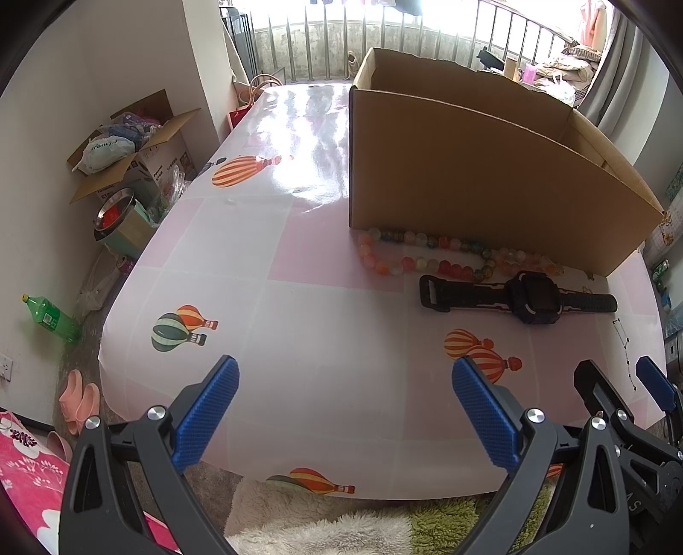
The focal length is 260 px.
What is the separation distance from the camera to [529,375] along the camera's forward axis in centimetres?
16.2

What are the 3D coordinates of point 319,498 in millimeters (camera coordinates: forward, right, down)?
(129, -15, 138)

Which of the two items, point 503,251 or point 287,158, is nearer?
point 503,251

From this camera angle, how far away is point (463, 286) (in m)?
0.197

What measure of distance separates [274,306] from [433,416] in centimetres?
14.1

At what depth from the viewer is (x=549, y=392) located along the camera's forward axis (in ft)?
0.502

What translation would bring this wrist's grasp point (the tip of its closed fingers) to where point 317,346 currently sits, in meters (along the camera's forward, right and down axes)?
(0.051, -0.018, 0.007)

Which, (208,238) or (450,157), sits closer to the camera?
(450,157)

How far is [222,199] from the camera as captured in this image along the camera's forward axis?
0.865 feet

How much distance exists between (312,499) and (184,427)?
11.8cm

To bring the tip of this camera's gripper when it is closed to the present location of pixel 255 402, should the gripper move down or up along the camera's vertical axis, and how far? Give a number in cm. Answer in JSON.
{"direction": "down", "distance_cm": 4.5}

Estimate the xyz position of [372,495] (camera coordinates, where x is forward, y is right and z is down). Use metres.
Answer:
(0.128, 0.019, 0.134)

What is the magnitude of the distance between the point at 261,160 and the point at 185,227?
0.130m

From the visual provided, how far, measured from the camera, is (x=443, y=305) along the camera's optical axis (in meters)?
0.191

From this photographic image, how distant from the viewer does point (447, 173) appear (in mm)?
169

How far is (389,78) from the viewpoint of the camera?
0.258 meters

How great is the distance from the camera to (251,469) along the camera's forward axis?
0.447 feet

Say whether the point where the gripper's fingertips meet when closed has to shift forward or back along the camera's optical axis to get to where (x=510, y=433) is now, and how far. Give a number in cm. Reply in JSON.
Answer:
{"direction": "back", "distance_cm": 6.8}

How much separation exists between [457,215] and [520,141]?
87 mm

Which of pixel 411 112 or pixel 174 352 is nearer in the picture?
pixel 411 112

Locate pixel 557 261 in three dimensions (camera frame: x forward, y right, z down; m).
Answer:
(0.216, 0.236, -0.027)

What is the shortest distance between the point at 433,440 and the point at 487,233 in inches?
7.06

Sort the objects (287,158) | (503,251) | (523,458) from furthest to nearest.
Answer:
(287,158), (503,251), (523,458)

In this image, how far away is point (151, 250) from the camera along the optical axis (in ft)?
0.759

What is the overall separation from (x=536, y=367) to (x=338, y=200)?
0.240m

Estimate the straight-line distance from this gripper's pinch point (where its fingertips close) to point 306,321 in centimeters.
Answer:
6.7

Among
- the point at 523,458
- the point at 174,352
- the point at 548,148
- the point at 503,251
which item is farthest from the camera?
the point at 503,251
